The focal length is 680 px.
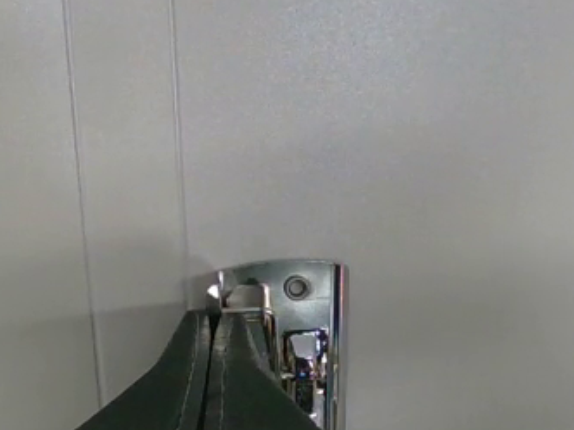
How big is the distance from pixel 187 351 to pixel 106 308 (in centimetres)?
3.8

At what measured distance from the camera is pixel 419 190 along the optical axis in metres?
0.16

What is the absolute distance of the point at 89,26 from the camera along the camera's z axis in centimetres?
13.4

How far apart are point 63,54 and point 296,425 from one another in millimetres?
89

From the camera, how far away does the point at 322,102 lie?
14.9cm

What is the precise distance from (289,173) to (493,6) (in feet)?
0.19

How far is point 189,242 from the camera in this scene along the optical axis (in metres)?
0.15

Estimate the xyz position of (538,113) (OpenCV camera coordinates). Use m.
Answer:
(0.058, -0.024, 0.162)

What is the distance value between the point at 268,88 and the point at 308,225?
0.103ft

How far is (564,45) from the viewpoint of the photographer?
0.16 meters

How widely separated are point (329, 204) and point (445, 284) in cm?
3.6

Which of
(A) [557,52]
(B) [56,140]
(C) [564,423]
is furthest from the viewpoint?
(C) [564,423]

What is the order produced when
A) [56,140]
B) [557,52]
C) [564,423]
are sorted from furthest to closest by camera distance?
[564,423]
[557,52]
[56,140]

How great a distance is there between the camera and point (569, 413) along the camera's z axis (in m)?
0.18

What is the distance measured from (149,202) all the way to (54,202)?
2.0 centimetres

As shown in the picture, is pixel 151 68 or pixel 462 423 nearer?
pixel 151 68

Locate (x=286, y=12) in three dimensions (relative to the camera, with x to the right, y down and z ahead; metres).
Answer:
(0.000, -0.042, 0.143)

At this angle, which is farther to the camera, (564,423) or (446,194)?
(564,423)

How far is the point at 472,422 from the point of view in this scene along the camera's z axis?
175 millimetres

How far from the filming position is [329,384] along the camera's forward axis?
6.16 inches

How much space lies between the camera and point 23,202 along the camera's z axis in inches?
5.38

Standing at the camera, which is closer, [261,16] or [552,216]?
[261,16]

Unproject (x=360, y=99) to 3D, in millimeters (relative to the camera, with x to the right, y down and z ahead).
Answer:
(16, -25, 151)
